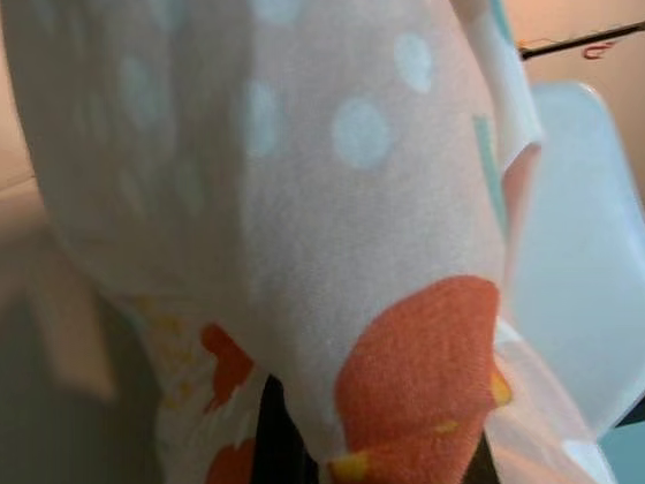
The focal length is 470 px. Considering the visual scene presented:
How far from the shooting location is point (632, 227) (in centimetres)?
41.7

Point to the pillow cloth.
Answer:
(297, 195)

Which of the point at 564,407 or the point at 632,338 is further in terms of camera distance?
the point at 632,338

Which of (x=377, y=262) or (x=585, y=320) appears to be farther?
(x=585, y=320)

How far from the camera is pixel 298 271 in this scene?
2.49 inches

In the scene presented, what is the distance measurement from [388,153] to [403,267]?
0.01 m

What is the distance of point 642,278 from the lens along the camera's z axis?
0.42 meters

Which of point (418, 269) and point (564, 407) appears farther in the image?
point (564, 407)

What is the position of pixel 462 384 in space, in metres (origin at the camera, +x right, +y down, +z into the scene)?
(0.018, 0.018, 0.060)

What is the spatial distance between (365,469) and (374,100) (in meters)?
0.05

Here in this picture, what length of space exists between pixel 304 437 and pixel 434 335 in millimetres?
25

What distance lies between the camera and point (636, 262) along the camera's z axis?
1.373ft

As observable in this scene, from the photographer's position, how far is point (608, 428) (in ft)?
1.40

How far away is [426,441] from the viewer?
60 millimetres

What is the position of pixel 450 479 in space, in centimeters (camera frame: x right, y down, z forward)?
(1.6, 3.0, 5.9)

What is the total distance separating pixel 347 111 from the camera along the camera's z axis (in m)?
0.06

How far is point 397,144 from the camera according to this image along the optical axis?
0.06m

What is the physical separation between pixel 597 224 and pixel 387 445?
0.42 metres
